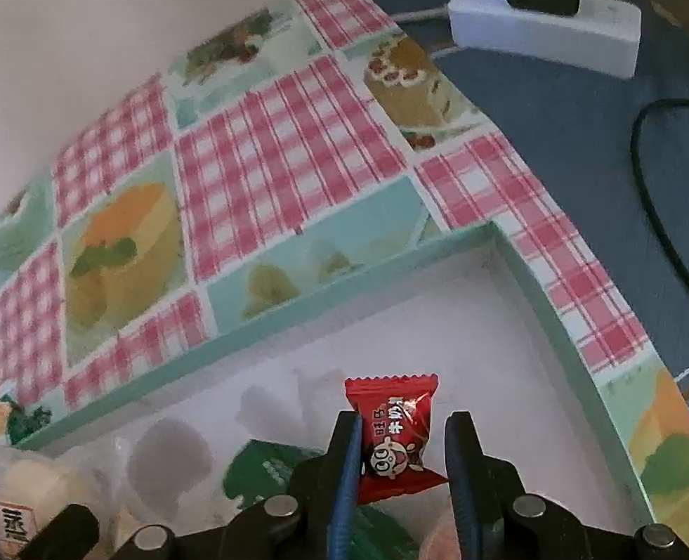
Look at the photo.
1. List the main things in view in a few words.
Red packet, shallow tray, checked tablecloth, gripper, white power strip, black cable
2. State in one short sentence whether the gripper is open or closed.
The gripper is open.
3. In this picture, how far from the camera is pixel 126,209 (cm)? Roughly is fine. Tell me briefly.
Its depth is about 27 cm.
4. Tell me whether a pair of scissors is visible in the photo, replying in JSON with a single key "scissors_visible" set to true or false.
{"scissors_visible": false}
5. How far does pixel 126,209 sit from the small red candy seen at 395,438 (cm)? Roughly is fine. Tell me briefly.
Looks like 24 cm.
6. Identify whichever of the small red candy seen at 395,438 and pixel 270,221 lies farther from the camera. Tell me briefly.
Pixel 270,221, it's more distant.
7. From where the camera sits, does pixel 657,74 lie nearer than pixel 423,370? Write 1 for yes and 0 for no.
0
